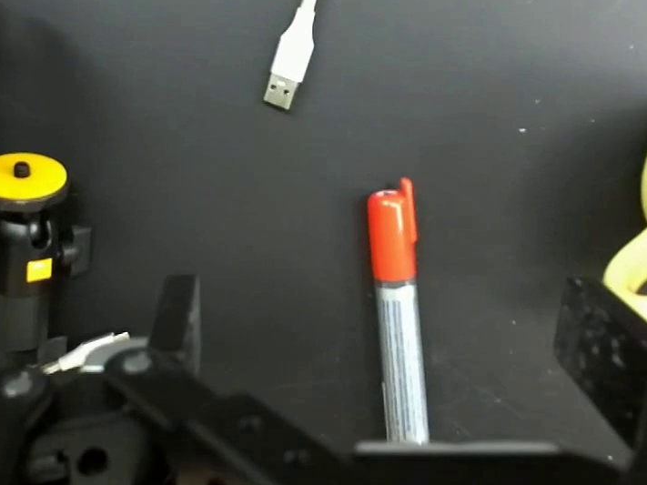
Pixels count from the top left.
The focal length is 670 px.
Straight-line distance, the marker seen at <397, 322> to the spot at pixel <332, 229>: 4.9 centimeters.
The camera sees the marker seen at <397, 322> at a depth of 29.2 centimeters.
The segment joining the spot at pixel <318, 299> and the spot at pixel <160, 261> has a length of 7.4 centimeters.
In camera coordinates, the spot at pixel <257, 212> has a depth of 29.5 centimeters.
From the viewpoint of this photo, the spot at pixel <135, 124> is 28.4 centimeters away.
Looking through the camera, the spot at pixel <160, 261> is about 29.9 centimeters away.
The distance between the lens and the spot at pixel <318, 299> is 30.6 centimeters.
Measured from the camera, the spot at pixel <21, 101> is 28.0 centimeters away.
